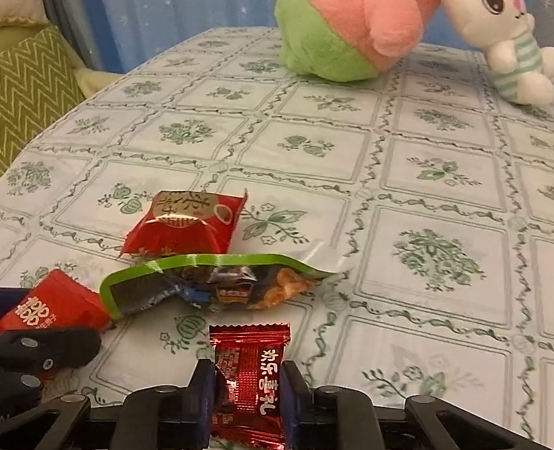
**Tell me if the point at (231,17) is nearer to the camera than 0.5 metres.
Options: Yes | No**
No

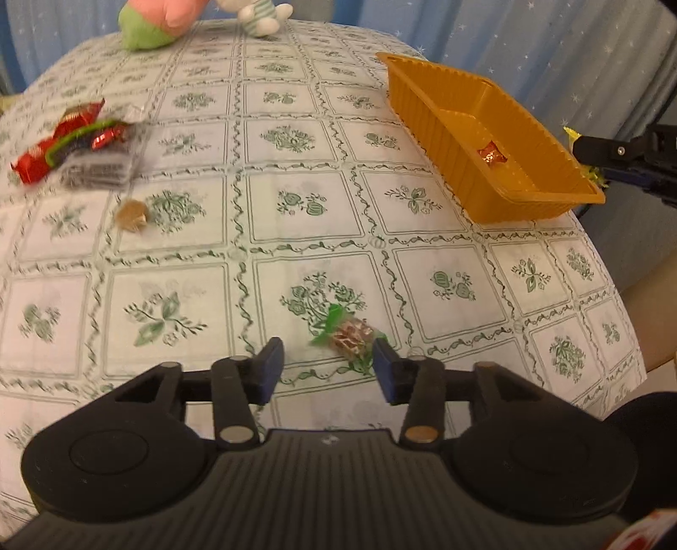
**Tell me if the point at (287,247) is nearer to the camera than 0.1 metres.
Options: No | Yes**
No

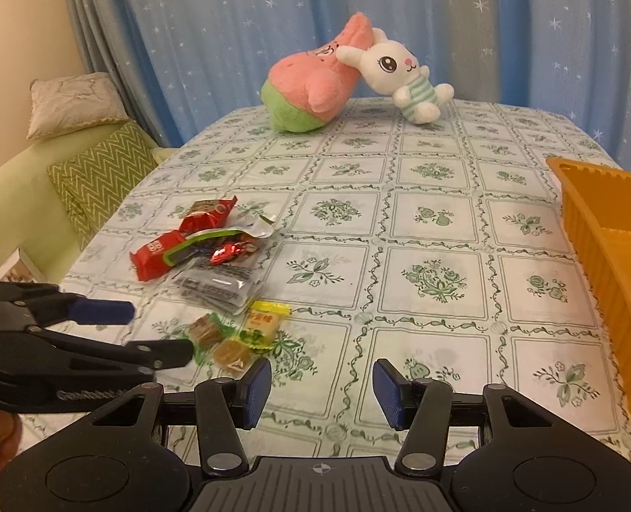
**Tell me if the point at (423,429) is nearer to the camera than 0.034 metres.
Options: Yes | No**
No

